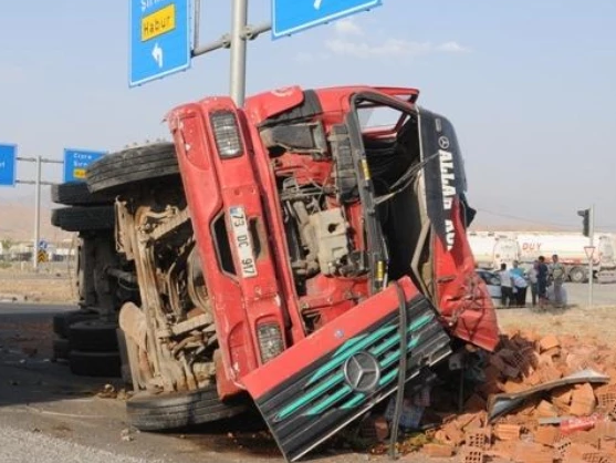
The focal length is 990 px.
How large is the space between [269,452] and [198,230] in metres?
1.78

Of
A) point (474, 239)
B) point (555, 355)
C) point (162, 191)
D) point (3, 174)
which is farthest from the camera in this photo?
point (474, 239)

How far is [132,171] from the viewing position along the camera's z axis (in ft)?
26.1

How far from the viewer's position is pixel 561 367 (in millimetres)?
9432

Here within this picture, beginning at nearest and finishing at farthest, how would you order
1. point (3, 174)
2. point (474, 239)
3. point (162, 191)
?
point (162, 191), point (3, 174), point (474, 239)

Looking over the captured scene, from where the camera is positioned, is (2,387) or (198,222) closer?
(198,222)

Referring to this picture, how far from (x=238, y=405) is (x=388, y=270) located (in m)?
1.58

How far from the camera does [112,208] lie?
11589 mm

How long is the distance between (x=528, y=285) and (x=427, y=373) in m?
26.3

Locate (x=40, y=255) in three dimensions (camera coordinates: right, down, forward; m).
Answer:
(-16.07, 1.43, 58.73)

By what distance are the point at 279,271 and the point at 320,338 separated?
62cm

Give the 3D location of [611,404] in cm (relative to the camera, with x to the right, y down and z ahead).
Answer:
(244, 140, 828)

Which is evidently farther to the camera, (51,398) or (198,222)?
(51,398)

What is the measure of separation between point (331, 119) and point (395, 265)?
59.3 inches

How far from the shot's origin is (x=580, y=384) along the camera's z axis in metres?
8.47

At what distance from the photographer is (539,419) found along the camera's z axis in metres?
8.21

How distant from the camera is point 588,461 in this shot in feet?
24.2

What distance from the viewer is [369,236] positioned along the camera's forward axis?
24.6ft

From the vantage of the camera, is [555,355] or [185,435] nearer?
[185,435]

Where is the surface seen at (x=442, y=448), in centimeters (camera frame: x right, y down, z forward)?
(101, 164, 764)

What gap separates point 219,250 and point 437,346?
1.74 metres

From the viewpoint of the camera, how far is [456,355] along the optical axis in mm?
8293

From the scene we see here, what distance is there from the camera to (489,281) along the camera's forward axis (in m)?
32.6
